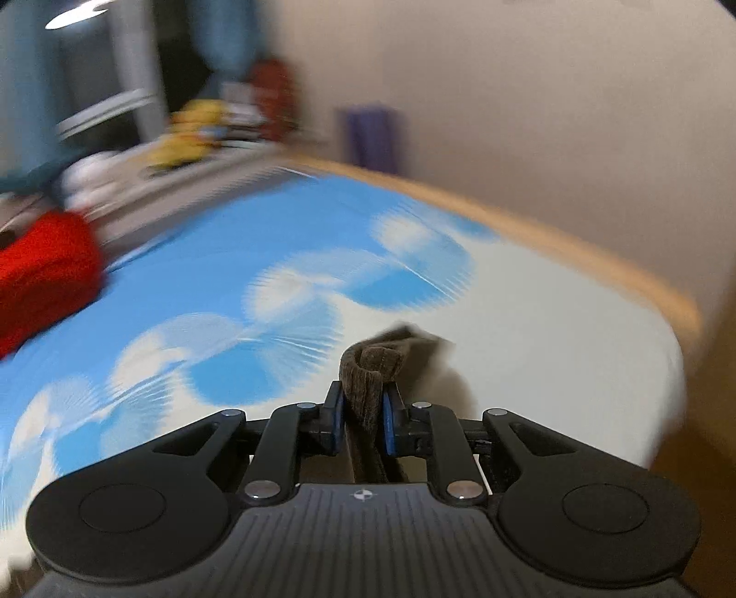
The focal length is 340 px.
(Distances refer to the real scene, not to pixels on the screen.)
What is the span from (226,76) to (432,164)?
1141mm

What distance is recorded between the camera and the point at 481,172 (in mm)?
1027

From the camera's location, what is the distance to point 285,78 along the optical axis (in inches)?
43.98

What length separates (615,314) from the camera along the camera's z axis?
0.445 metres

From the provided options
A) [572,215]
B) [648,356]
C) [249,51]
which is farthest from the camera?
[249,51]

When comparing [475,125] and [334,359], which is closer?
[334,359]

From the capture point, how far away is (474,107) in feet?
3.024

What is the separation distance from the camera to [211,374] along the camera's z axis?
0.471m

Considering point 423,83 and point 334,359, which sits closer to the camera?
point 334,359

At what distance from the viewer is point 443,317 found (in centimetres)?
51.1

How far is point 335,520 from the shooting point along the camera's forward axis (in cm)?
5.0

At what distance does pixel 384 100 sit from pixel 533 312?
3.611ft

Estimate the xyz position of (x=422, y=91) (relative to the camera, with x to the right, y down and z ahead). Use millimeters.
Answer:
(190, -769, 1034)

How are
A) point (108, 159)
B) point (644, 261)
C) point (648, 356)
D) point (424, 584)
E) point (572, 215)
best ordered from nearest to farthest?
point (424, 584) < point (648, 356) < point (644, 261) < point (572, 215) < point (108, 159)

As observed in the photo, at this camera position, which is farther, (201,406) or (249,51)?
(249,51)

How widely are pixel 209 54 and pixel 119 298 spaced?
155.9cm

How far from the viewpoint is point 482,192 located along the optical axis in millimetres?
1063

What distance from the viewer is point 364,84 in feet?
3.979

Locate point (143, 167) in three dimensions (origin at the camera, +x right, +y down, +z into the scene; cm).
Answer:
(-110.8, -69.5, 131.9)

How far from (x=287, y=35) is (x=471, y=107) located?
3.285 feet

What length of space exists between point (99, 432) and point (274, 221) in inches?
26.75

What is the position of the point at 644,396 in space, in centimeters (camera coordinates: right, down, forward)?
(35.6, 11.3, 32.7)

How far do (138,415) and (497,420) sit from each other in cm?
52.0
